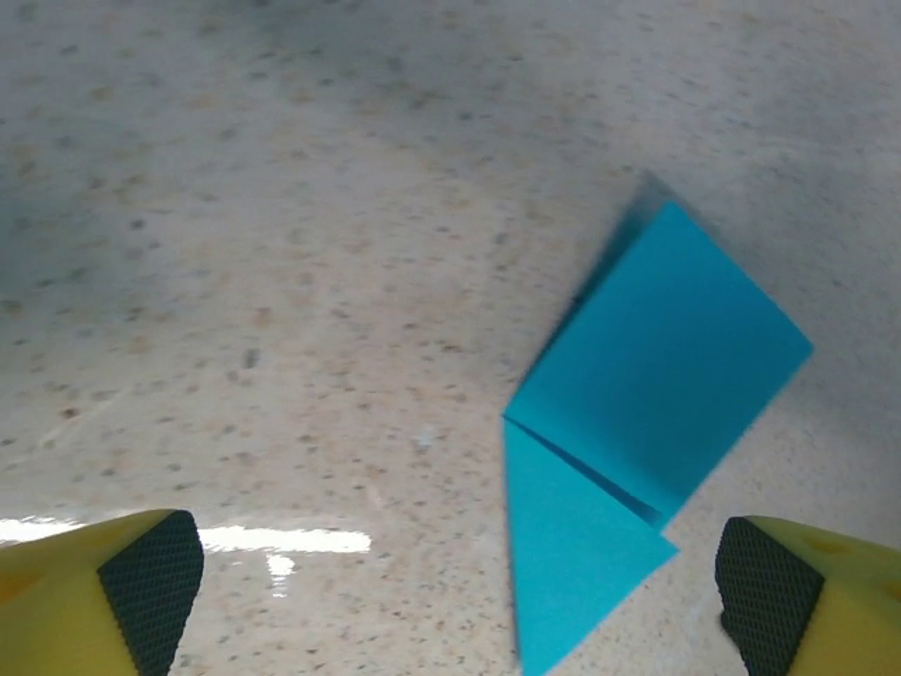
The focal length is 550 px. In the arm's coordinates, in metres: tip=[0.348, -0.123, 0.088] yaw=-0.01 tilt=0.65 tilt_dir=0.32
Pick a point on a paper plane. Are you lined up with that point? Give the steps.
Paper plane: at (662, 382)
Spot straight below the gripper: (300, 398)
Offset right in the picture ≈ 0.136 m
Offset up in the picture ≈ -0.018 m, after correcting for the viewing angle (in raw pixels, the point is above the landing spot)
Picture right, in the arm's axes = (cos(yaw), sin(yaw)) = (cos(-0.01), sin(-0.01)) = (1.000, -0.010)
Picture up, in the arm's axes = (-sin(yaw), cos(yaw)) = (0.010, 1.000)
Move = offset right × picture right + offset up × picture up = 0.136 × (1.000, -0.010) + (-0.018) × (0.010, 1.000) = (0.136, -0.019) m
New position = tip + move = (0.348, -0.123) + (0.136, -0.019) = (0.484, -0.142) m
Length of the move = √(0.136² + (-0.019)²) = 0.137 m
Lined up (within 0.02 m)? 0.137 ≥ 0.02, so no
